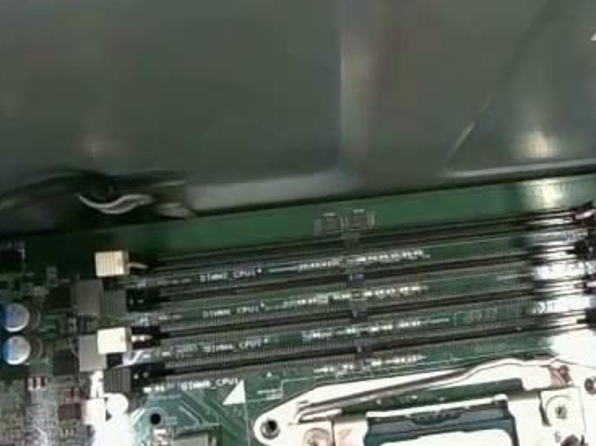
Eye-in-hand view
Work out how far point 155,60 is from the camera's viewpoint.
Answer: 96 millimetres.
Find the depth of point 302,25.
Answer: 86 millimetres.
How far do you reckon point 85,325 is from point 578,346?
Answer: 144 millimetres.
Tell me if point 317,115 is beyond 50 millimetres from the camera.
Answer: Yes.
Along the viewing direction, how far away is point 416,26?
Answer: 88 millimetres.
